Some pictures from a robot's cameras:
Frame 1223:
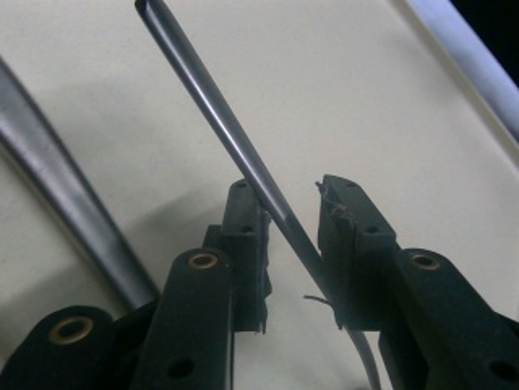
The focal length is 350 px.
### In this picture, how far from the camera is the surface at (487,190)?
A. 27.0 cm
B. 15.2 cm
A

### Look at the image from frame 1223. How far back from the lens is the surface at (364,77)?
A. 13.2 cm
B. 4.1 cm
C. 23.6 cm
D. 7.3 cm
C

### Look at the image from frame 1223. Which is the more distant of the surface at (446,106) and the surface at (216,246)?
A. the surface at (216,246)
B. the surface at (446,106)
B

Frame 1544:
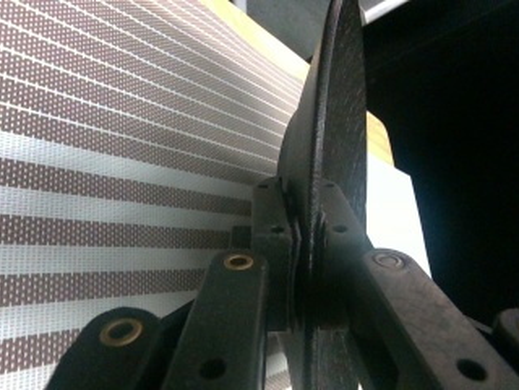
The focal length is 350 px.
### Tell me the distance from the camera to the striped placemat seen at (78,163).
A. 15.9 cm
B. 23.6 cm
A

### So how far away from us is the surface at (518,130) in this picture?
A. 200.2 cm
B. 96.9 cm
B

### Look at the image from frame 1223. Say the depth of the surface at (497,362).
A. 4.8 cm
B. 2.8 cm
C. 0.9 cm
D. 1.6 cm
A

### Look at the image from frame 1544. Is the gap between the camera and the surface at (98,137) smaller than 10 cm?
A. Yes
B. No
B

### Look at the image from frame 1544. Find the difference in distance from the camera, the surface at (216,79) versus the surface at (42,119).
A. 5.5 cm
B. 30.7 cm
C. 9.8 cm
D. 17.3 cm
C

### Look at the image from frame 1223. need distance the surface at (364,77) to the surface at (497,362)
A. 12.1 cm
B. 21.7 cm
B

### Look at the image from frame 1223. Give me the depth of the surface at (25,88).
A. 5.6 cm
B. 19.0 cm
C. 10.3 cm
C

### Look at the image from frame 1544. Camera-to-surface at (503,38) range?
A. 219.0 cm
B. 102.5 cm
B

